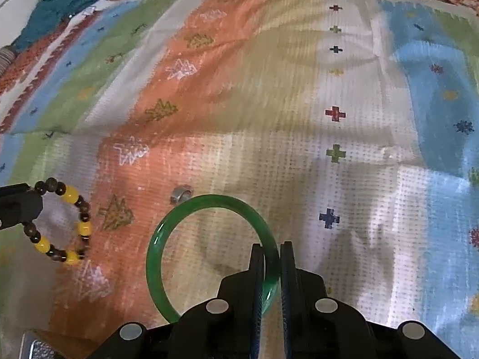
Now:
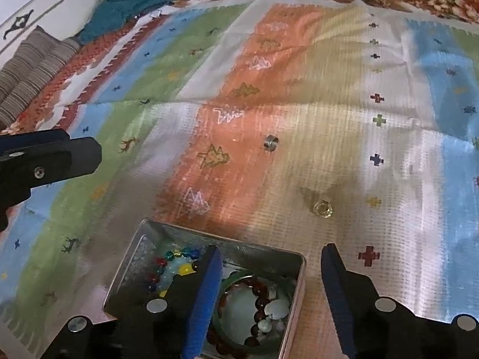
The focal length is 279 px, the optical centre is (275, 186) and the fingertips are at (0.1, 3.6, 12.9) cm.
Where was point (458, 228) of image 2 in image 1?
[441, 312]
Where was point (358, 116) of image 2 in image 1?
[305, 147]
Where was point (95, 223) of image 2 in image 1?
[7, 298]
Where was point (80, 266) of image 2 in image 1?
[3, 345]
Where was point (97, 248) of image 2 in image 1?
[11, 330]
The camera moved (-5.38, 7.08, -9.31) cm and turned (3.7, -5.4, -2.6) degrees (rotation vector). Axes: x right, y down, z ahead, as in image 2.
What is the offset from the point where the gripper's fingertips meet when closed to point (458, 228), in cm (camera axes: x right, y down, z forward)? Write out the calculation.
Match in image 1: (441, 312)
Lens distortion: too large to triangulate
Depth by eye ~ 24.5 cm
Right of the camera ~ 19.2 cm
Down from the camera ~ 4.4 cm
Offset = (right, down, depth) - fingertips = (19.2, 4.4, 24.5) - (0.1, 3.6, 12.9) = (19.1, 0.8, 11.6) cm
If I closed now, would that point be between the fingertips? no
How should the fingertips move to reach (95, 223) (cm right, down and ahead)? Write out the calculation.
Match in image 1: (7, 298)
Lens distortion: too large to triangulate
Depth by eye ~ 28.3 cm
Right of the camera ~ -21.8 cm
Down from the camera ~ 4.4 cm
Offset = (right, down, depth) - fingertips = (-21.8, 4.4, 28.3) - (0.1, 3.6, 12.9) = (-21.9, 0.8, 15.4) cm
If I closed now, would that point be between the fingertips? no
